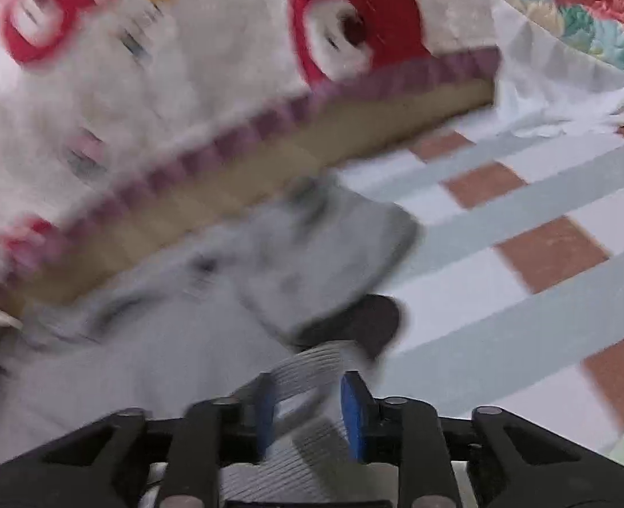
Q1. depth check: the spot at (69, 383) vs the spot at (381, 357), which is farther
(a) the spot at (381, 357) (b) the spot at (69, 383)
A1. b

Q2. depth check: the spot at (473, 82) vs the spot at (474, 298), which is farther
(a) the spot at (473, 82) (b) the spot at (474, 298)
A2. a

Q3. depth check: the spot at (558, 394) vs the spot at (366, 303), which is farther
(a) the spot at (558, 394) (b) the spot at (366, 303)
A3. b

Q4. Tell me the distance between the camera and the spot at (206, 108).
(a) 0.262 m (b) 0.547 m
A4. b

Q5. What distance separates the spot at (473, 82) from the spot at (474, 298)?
(a) 0.707 m (b) 1.302 m (c) 0.208 m (d) 0.384 m
A5. d

